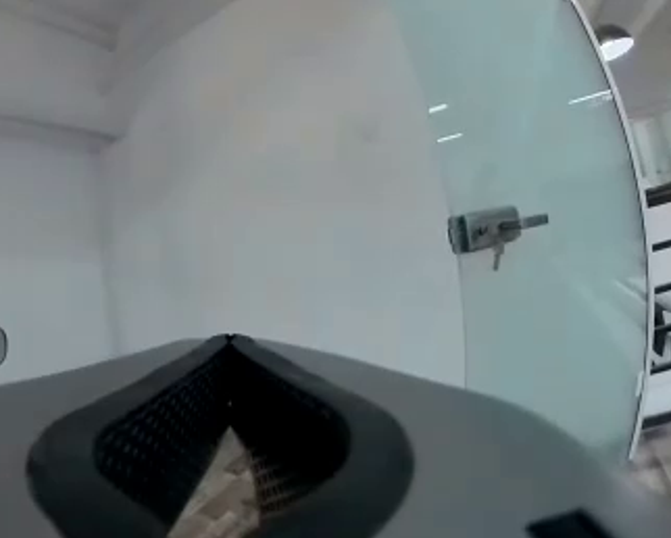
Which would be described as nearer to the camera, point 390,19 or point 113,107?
point 390,19

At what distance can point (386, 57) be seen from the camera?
1.198 metres

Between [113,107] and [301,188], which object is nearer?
[301,188]

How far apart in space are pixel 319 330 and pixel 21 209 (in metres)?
2.183

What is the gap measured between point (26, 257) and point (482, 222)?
2.577 meters

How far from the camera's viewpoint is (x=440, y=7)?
608 millimetres

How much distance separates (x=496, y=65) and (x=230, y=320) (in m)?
1.603

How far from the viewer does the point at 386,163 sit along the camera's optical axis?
4.246 ft

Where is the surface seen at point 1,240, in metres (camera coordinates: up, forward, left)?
(0.037, 1.373, 2.208)

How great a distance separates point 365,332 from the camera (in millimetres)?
1444

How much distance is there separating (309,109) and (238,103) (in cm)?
43.4

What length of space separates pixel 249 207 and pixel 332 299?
0.611 metres

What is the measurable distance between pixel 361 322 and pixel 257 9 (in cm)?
171.6

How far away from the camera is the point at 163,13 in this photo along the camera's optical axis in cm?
163.2

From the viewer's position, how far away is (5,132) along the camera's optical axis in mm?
1263

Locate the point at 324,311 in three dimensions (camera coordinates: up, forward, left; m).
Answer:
(-0.194, 1.493, 0.049)

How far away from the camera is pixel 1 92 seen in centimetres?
111.6

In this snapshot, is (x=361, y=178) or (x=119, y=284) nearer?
(x=361, y=178)

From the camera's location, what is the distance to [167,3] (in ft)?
5.260

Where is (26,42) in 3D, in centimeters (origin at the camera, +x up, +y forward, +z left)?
(161.9, 117.9, 225.6)

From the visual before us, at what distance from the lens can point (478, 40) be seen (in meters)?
0.647
